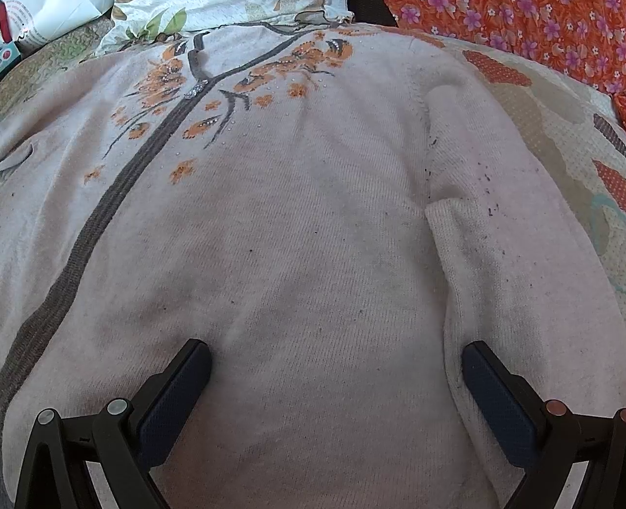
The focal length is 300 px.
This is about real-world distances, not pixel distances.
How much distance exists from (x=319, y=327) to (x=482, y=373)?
2.44 inches

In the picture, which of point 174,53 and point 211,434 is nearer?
point 211,434

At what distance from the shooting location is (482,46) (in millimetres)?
295

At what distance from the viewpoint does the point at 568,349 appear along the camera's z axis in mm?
103

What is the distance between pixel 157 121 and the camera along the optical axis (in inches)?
7.58

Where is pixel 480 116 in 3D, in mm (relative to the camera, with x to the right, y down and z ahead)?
(101, -85, 149)

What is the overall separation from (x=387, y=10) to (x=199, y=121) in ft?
1.243

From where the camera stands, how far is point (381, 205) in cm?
14.1

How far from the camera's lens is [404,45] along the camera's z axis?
0.210 metres

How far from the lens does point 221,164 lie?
0.154 metres

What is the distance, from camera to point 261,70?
216 mm

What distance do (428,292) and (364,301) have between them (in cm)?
2.8

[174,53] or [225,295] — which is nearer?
[225,295]

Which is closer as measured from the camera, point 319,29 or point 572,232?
point 572,232

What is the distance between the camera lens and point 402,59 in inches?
8.24

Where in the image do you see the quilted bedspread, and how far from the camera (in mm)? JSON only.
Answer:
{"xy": [566, 124], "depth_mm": 199}

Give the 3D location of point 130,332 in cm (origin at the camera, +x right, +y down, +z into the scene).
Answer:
(-7.7, 3.2, 10.6)

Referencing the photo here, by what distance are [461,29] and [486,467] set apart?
519mm
